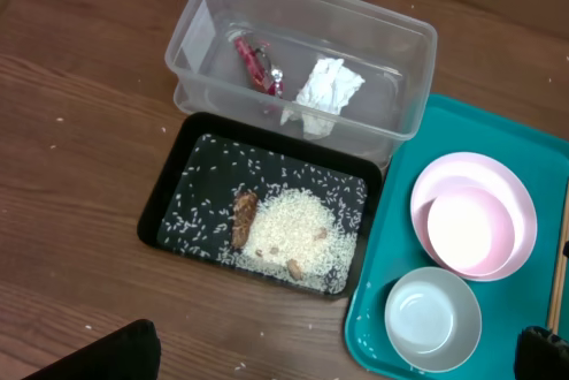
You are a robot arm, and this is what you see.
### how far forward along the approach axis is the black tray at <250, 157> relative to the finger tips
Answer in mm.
423 mm in the pointing direction.

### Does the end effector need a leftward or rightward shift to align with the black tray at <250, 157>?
Left, judging by the image.

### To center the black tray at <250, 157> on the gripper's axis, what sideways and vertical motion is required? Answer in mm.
The gripper should go 124 mm to the left and 91 mm down.

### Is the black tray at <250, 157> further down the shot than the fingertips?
No.

